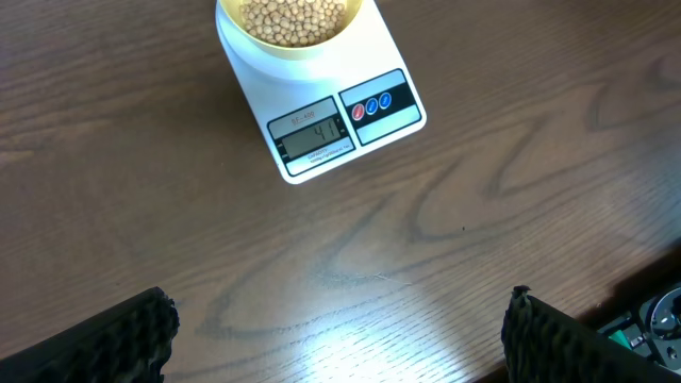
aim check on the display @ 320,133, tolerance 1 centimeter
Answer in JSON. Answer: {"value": false}
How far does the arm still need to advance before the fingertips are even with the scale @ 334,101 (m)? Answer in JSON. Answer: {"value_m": 0.257}
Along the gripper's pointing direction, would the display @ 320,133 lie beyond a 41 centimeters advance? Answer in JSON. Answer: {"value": false}
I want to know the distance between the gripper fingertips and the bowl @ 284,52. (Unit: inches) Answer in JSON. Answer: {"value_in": 9.0}
